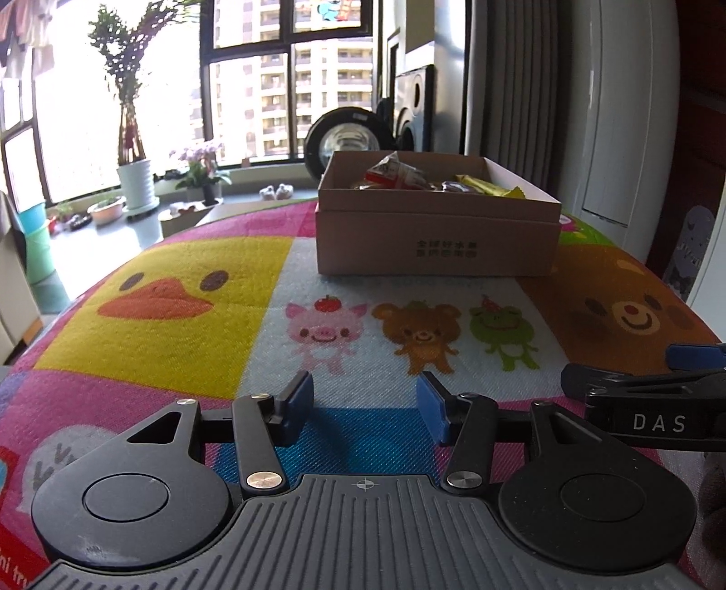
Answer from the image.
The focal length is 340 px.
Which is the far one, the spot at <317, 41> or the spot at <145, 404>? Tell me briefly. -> the spot at <317, 41>
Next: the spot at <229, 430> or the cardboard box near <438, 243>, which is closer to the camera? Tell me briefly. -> The spot at <229, 430> is closest.
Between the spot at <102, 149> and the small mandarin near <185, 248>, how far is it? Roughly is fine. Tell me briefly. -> I can't spot any small mandarin.
